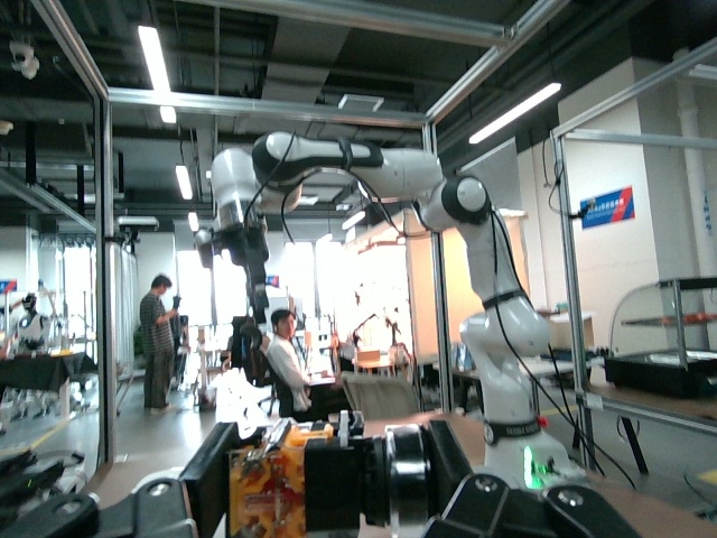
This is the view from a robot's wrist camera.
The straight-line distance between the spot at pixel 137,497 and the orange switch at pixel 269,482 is 3.8cm.
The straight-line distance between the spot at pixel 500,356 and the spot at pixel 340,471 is 95.5cm.
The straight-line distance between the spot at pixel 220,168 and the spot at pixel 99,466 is 105.8cm.
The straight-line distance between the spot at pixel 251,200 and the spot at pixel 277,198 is 5.4cm.
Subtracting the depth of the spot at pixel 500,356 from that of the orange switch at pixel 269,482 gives -88.8cm.
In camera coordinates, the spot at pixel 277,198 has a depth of 80.0cm.
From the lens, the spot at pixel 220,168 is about 78.8cm away.
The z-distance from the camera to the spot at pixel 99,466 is 128.7cm.
